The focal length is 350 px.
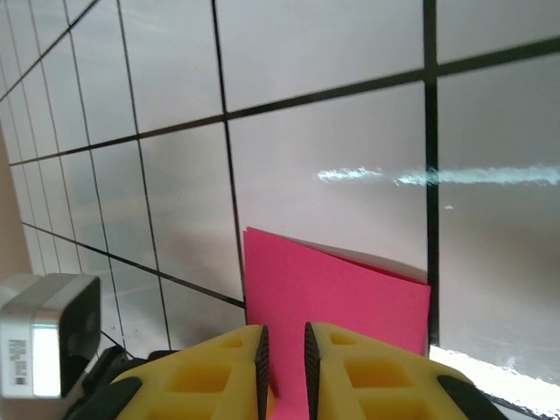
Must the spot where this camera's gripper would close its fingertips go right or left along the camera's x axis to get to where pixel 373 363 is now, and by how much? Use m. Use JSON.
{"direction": "right", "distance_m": 0.017}

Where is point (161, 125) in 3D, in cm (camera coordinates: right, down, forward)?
(-7.4, -5.5, 21.6)

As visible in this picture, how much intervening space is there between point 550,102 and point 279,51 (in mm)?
96

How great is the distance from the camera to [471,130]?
9.8 cm

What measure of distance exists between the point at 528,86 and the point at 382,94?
0.132 feet

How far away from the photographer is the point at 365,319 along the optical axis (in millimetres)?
135

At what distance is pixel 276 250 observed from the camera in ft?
0.535

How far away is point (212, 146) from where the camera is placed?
183 millimetres

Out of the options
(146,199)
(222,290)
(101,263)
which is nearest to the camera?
(222,290)

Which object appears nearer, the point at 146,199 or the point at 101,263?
the point at 146,199

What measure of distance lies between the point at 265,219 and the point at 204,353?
97mm

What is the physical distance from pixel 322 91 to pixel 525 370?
111 mm

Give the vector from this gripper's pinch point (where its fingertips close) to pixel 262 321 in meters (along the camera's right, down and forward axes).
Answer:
(-0.011, 0.022, 0.088)

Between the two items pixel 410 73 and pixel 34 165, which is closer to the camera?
pixel 410 73

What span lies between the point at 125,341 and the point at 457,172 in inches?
13.41

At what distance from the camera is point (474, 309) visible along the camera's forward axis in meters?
0.106

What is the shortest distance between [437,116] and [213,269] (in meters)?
0.146

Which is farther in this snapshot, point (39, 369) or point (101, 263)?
point (101, 263)

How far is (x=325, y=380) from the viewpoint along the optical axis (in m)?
0.064

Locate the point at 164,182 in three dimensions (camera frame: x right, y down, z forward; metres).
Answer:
(-0.076, -0.020, 0.226)

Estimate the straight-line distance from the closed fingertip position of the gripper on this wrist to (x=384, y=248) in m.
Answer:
0.052

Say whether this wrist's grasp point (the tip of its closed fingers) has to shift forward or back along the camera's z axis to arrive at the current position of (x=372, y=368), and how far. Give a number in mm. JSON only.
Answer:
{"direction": "back", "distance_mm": 23}

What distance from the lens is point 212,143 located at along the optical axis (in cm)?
18.3

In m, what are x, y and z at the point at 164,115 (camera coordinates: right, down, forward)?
(-0.070, -0.060, 0.211)

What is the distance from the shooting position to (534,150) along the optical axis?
0.089m

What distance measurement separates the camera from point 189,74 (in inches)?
7.30

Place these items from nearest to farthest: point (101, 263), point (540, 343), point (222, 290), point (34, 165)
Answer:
point (540, 343), point (222, 290), point (101, 263), point (34, 165)
